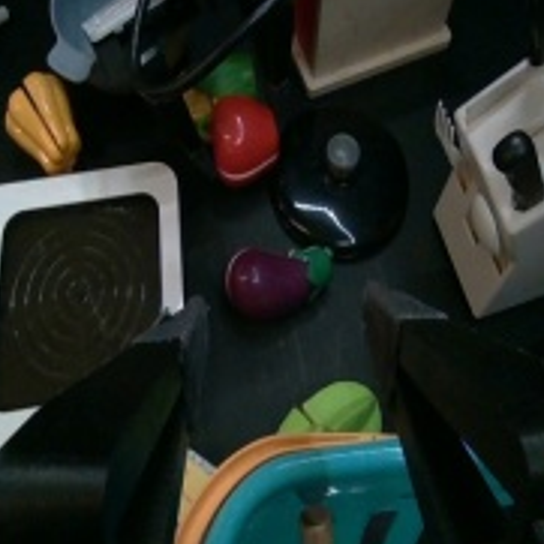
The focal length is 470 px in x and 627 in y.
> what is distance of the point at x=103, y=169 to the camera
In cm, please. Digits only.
36.2
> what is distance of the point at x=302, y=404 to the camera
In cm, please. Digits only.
33.4
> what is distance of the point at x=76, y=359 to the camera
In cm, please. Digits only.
31.4
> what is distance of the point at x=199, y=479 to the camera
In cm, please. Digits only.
28.8
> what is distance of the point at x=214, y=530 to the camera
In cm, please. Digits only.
18.9
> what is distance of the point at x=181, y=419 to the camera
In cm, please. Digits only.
12.1
